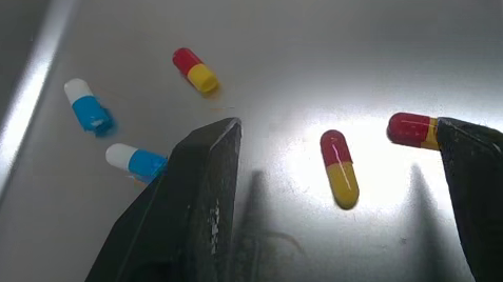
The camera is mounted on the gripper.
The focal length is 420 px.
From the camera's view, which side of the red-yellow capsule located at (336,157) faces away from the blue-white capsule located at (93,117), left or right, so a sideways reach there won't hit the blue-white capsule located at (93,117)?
right
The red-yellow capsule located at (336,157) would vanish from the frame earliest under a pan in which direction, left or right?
left
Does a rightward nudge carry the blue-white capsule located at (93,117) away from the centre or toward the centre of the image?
toward the centre
